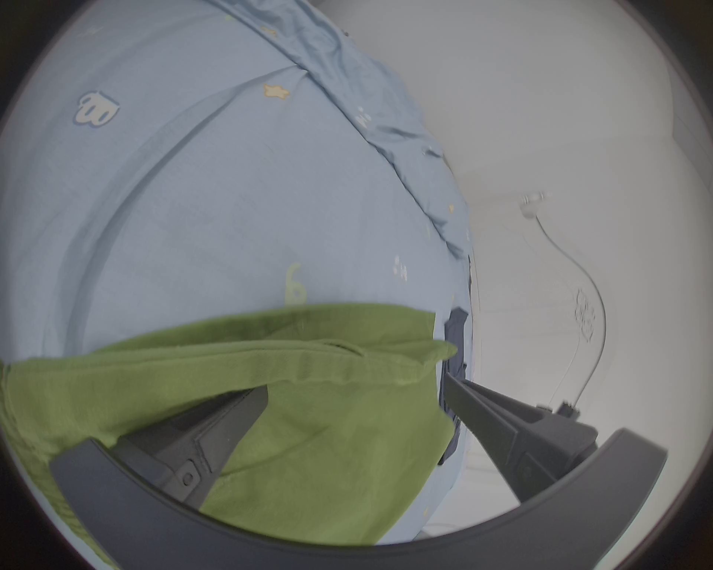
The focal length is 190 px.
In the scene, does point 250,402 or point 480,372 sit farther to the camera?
point 480,372

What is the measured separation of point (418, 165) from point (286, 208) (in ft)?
1.247

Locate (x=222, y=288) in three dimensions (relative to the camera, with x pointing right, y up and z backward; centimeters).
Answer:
(-8.9, -0.2, -11.2)

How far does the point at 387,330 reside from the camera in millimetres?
234

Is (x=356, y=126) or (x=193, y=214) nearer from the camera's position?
(x=193, y=214)

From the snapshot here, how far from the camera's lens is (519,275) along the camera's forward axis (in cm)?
77.8

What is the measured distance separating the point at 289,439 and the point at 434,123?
161.1cm

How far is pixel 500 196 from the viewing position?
0.985 metres

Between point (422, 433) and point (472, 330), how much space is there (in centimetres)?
70.7

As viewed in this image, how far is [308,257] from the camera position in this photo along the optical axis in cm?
17.3

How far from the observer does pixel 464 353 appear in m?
0.650

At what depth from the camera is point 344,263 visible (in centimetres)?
20.9

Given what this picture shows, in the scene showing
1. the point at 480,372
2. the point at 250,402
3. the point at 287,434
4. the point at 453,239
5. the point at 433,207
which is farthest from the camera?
the point at 480,372

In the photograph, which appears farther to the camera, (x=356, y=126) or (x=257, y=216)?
(x=356, y=126)

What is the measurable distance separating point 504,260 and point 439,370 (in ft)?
2.626

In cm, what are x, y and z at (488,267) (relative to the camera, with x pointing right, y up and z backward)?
(70.3, 9.9, -90.6)

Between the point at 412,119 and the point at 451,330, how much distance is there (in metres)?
0.562

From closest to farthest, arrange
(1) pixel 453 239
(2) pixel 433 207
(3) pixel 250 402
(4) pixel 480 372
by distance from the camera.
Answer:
1. (3) pixel 250 402
2. (2) pixel 433 207
3. (1) pixel 453 239
4. (4) pixel 480 372

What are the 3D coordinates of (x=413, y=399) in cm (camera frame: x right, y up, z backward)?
(8.9, -17.9, -26.9)

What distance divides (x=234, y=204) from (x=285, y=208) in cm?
4.6

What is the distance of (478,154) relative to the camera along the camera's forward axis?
1132mm

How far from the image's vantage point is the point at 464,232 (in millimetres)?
644

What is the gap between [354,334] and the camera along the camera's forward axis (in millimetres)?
187
